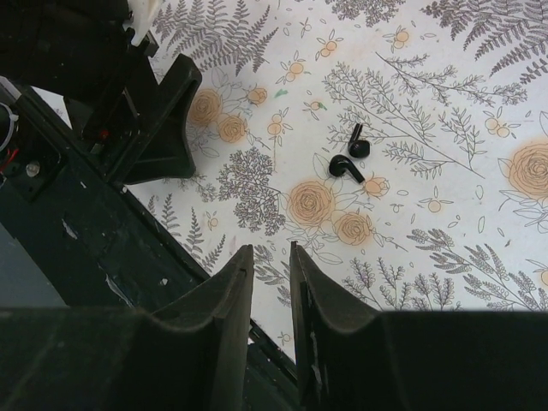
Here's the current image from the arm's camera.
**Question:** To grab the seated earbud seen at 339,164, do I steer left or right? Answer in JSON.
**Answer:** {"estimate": "right"}

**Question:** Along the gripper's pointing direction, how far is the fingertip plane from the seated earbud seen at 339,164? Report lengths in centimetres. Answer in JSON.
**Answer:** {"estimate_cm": 12.2}

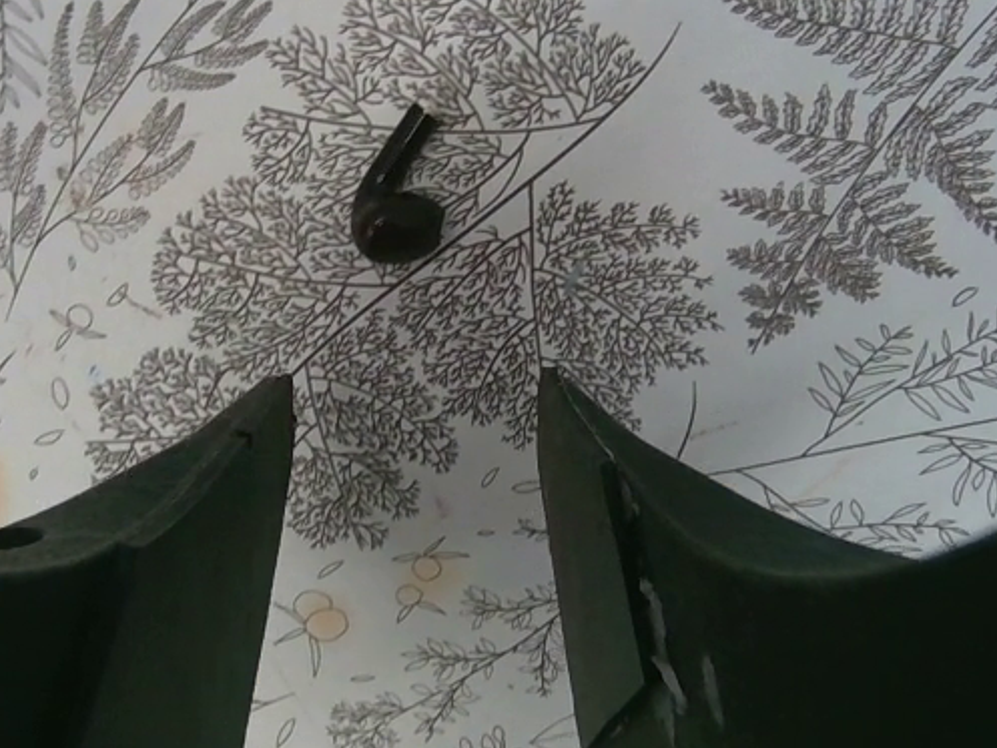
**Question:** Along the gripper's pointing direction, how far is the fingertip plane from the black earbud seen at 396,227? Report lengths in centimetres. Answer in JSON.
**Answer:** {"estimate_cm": 2.6}

